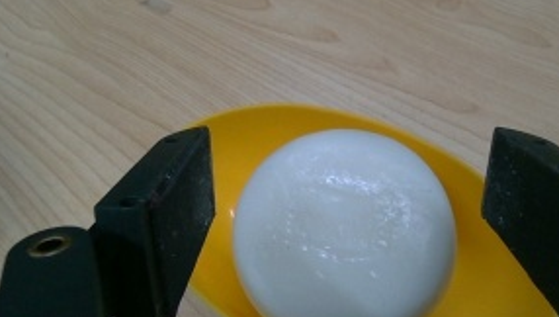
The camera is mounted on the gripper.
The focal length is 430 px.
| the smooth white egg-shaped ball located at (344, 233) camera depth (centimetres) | 11.5 |
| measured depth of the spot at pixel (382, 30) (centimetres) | 22.8 |
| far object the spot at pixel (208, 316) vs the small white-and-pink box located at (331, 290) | not visible |
